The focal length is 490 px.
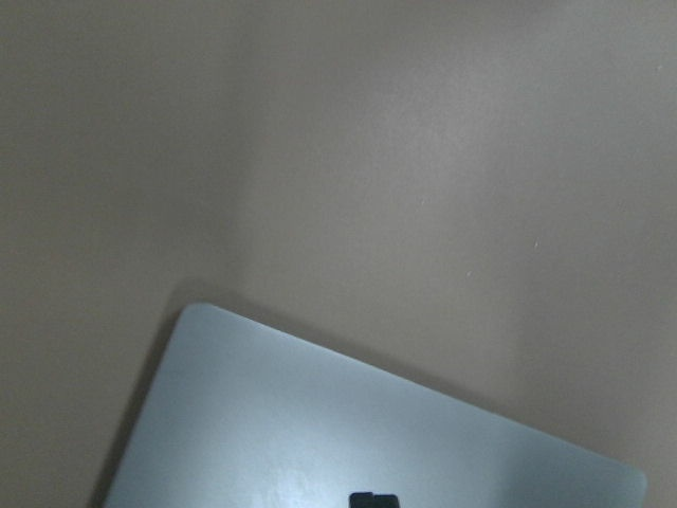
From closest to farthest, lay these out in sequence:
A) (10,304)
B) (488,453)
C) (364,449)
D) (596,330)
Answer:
(10,304) < (364,449) < (488,453) < (596,330)

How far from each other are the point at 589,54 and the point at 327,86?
175mm

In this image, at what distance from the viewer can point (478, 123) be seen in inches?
11.11

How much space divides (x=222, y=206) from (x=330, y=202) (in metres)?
0.055

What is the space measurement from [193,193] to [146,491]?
13.9 cm

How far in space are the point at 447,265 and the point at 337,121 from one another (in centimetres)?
10.0

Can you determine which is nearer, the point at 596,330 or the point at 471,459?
the point at 471,459

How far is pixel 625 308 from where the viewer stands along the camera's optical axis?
1.042ft

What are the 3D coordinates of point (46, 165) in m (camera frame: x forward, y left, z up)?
(0.216, 0.129, 0.040)

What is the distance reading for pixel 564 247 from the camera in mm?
301

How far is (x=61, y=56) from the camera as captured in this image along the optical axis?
0.216 meters

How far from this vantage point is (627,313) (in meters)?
0.318

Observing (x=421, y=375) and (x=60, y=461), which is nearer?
(x=60, y=461)

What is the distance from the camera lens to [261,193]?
245 millimetres

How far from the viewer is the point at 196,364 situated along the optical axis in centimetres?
23.1

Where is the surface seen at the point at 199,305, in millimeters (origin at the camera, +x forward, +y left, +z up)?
(231, 66, -23)

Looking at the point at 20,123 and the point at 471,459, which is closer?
the point at 20,123

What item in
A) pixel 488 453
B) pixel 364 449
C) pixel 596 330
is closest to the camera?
pixel 364 449

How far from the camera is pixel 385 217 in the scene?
26.5 centimetres

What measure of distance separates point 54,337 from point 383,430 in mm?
165

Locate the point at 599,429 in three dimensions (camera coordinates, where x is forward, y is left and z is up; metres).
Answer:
(0.311, -0.165, -0.109)

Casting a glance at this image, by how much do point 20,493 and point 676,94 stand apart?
0.438 metres

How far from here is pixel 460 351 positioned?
280 mm
